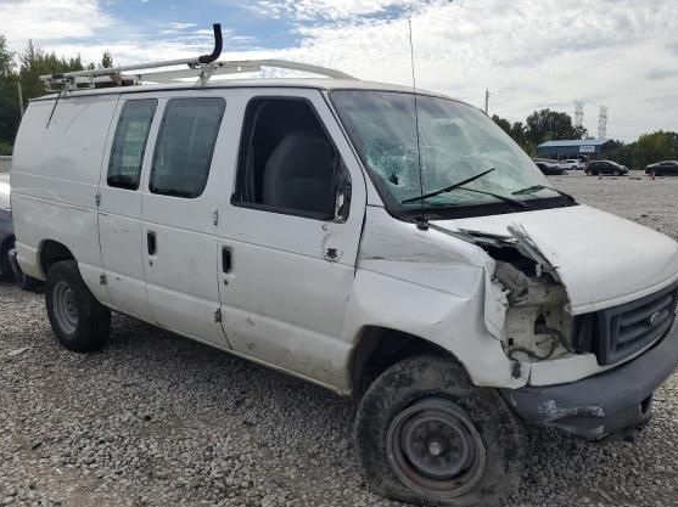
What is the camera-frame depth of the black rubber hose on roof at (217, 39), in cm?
427.3
